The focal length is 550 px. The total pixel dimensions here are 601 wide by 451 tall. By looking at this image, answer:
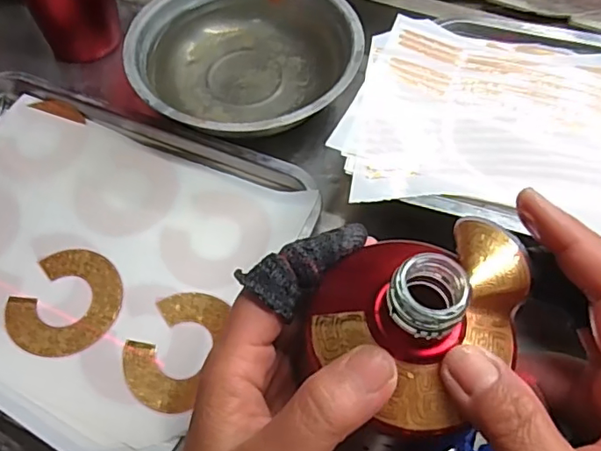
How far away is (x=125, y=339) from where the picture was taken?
378 mm

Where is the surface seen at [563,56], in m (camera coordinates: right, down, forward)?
(0.213, -0.138, 0.459)

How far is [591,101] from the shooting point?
434mm

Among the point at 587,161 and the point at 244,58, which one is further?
the point at 244,58

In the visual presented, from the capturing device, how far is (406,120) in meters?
0.413

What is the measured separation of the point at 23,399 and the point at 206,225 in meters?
0.175

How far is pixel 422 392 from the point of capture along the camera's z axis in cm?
19.4

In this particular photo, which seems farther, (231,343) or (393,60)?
(393,60)

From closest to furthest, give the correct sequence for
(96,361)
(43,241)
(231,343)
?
(231,343) < (96,361) < (43,241)

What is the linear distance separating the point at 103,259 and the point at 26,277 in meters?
0.059

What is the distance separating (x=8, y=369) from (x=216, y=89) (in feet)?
0.947

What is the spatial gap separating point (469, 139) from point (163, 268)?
0.247 meters

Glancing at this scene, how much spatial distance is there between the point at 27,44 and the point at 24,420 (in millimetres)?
420

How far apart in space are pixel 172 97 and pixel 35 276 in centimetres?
19.3

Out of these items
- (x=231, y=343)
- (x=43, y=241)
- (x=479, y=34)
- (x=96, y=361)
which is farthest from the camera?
(x=479, y=34)

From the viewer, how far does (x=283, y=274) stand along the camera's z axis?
224 mm

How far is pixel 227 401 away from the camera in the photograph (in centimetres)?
20.6

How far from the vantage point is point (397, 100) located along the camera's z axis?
420 mm

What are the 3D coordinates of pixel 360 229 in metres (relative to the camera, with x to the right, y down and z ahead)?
(0.024, 0.002, 0.233)

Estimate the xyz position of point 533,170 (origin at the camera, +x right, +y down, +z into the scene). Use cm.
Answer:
(16.2, -3.9, 39.4)

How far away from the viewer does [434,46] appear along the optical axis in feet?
1.511

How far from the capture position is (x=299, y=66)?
20.09 inches

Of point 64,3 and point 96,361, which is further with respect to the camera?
point 64,3
